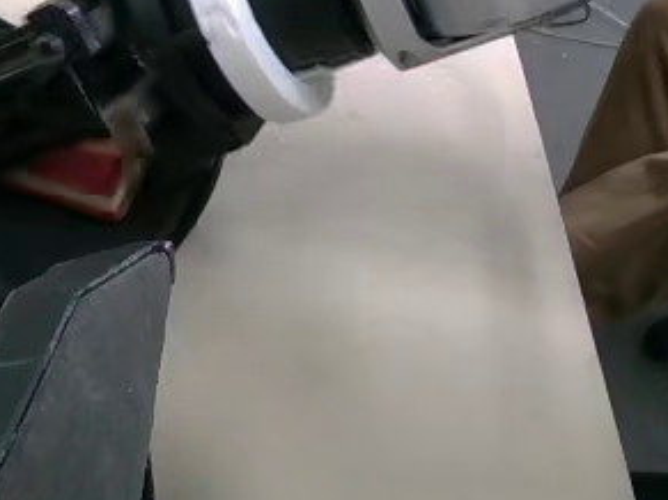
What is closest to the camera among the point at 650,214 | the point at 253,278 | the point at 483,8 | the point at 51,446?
the point at 51,446

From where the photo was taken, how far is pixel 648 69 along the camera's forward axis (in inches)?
34.77

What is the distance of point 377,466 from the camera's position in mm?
207

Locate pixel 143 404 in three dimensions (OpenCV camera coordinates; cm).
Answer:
(-1.9, 1.6, 9.3)

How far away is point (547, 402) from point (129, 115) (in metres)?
0.124

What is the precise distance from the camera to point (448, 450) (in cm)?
21.2

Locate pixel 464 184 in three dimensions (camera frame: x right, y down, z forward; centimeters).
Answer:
(4.1, -2.1, 28.0)

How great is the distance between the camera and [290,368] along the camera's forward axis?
0.730ft

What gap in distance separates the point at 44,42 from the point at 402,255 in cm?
11.4

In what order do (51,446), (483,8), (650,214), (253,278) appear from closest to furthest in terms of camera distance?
(51,446) < (483,8) < (253,278) < (650,214)

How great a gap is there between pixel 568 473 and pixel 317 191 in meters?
0.108

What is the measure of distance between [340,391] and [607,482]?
6.5 cm

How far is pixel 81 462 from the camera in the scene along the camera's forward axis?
2.94 inches

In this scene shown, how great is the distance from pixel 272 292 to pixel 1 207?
7.1 cm

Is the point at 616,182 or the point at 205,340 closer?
the point at 205,340

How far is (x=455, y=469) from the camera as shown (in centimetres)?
20.9

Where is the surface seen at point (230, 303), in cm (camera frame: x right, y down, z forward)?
(-2.6, 1.4, 23.4)

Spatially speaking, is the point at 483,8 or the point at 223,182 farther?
the point at 223,182

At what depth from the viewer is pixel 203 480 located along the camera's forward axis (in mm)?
199

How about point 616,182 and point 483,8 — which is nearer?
point 483,8

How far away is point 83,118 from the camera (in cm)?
20.2

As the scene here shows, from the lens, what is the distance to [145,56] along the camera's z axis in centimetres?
19.9

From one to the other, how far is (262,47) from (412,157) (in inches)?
4.02
